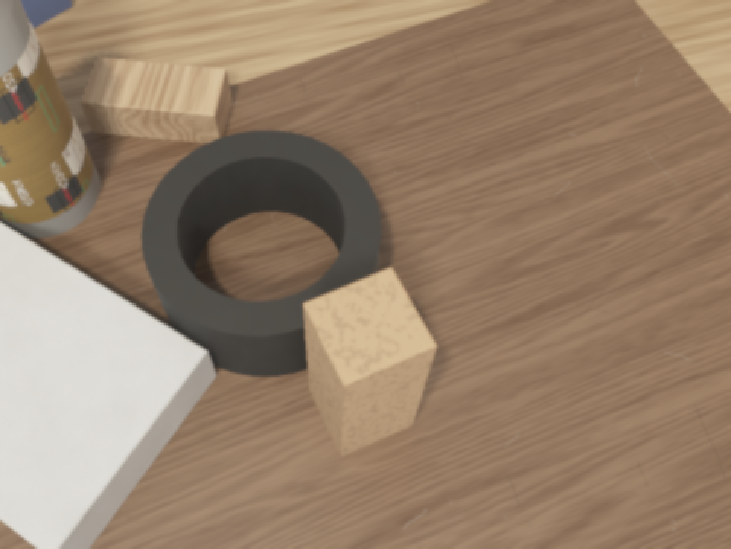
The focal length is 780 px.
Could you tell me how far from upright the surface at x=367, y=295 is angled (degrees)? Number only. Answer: 90
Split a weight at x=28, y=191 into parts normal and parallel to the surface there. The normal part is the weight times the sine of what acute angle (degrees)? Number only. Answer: 0
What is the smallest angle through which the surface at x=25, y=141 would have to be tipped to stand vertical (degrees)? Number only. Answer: 0
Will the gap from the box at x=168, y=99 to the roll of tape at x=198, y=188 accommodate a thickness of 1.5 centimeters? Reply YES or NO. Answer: YES
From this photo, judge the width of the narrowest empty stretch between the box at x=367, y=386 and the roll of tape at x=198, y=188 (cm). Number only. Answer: 1.0
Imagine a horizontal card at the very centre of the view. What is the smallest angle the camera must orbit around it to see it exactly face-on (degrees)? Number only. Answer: 28
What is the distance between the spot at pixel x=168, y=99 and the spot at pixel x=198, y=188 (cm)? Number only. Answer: 7.6
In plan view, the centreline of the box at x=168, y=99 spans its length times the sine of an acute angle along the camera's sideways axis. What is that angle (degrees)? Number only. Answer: 88
